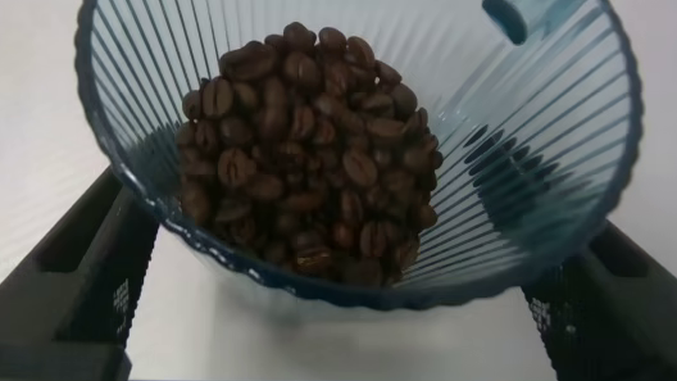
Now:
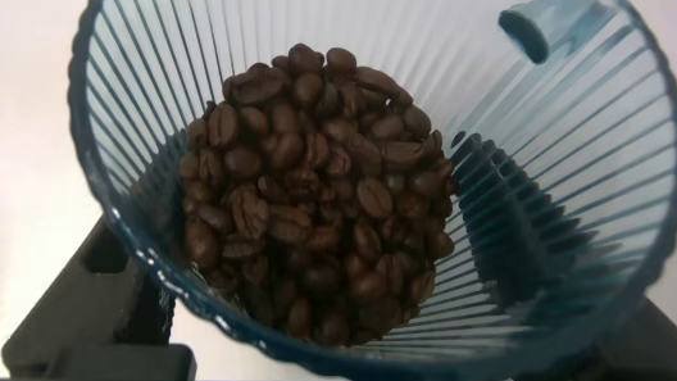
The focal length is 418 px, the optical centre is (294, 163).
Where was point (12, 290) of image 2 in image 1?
out of view
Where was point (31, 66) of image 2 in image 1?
out of view
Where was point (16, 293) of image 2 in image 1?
out of view
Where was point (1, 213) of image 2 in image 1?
out of view
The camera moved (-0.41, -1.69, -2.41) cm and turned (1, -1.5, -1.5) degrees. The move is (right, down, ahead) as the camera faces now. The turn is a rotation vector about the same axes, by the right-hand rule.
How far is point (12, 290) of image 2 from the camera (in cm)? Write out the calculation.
Match in image 1: out of view, so can't triangulate
Depth ≈ 17.1 cm
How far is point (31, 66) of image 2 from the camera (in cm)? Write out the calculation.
Match in image 1: out of view, so can't triangulate
Depth ≈ 22.2 cm
